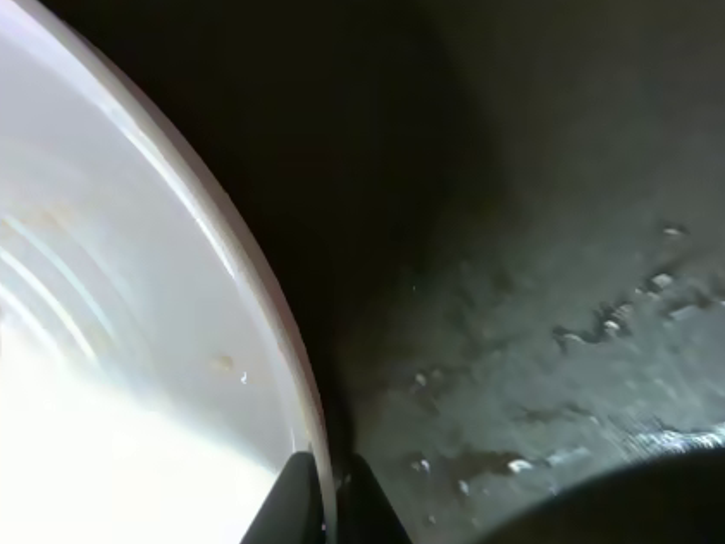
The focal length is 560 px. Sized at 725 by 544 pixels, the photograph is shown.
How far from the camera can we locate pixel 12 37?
0.273 feet

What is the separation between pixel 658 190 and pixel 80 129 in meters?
0.087

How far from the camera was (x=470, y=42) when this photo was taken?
74 mm

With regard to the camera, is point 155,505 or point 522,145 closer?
point 522,145

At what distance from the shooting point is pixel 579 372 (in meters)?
0.089

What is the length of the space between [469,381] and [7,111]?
0.292ft

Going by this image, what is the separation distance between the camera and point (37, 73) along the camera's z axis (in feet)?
0.281

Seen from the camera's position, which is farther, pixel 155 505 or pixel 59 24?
pixel 155 505

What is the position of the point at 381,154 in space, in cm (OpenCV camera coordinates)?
(0.3, -1.7, 8.1)

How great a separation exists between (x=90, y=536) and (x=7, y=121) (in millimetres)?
87

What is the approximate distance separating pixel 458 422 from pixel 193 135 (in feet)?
0.210

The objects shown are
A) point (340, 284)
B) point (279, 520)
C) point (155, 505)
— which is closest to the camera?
point (279, 520)

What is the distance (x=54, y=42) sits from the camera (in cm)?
8.2

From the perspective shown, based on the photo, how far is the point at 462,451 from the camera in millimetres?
97

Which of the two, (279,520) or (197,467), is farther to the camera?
(197,467)

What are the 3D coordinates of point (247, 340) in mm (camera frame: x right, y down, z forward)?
(-20, 12, 97)

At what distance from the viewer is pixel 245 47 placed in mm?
78

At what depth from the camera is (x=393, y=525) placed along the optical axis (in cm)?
6.8

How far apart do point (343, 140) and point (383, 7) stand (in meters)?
0.018

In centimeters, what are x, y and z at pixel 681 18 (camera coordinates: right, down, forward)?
(3.8, -3.0, 6.9)

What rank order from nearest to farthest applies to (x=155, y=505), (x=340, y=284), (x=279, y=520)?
1. (x=279, y=520)
2. (x=340, y=284)
3. (x=155, y=505)

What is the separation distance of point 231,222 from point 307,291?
17 mm

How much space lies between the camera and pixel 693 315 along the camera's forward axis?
0.082 m
